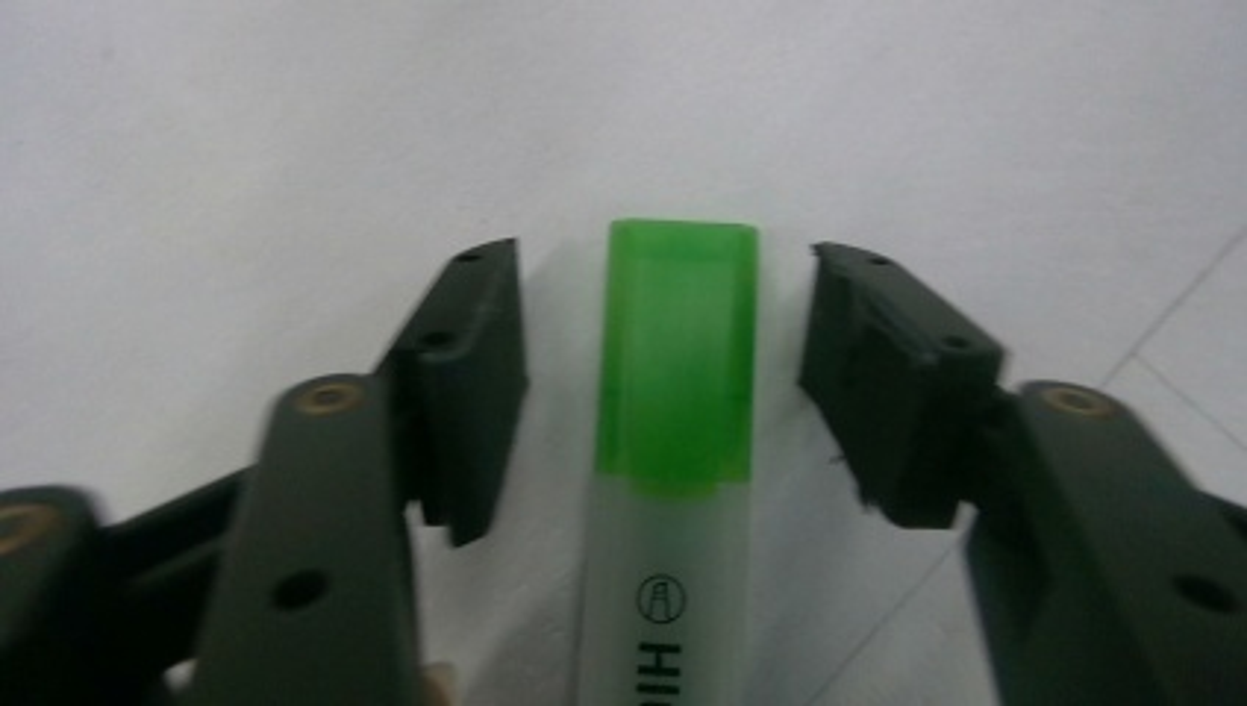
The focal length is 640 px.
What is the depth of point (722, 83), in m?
0.110
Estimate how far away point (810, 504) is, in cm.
10.4
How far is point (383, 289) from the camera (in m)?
0.109
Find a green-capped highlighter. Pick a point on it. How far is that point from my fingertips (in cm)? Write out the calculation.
Where the fingertips would meet: pixel (651, 325), depth ≈ 10.8 cm
Green-capped highlighter: pixel (677, 442), depth ≈ 9.2 cm
Ahead = object depth - fingertip depth = 9.2 - 10.8 = -1.6 cm
Right of the fingertips ≈ 0.3 cm
Down from the fingertips ≈ 1.7 cm
Total distance = √(ahead² + right² + down²) = √((-1.6)² + 0.3² + 1.7²) = 2.4 cm
